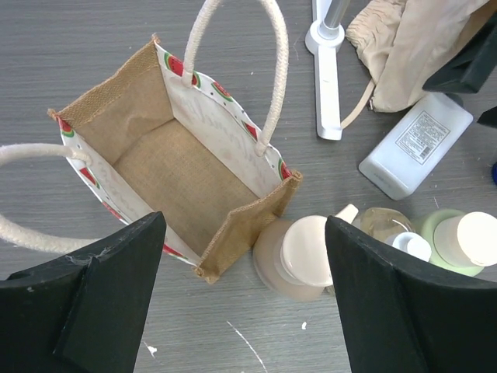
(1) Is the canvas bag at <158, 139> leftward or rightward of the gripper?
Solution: left
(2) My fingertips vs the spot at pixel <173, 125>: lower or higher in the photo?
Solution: lower
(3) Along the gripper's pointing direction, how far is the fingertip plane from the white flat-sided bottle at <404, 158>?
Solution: 20.4 cm
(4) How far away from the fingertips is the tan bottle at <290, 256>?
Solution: 6.8 cm
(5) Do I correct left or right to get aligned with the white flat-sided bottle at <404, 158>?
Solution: right
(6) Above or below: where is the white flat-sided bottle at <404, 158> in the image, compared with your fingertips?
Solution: above
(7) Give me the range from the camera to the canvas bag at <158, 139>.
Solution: 44.1 cm
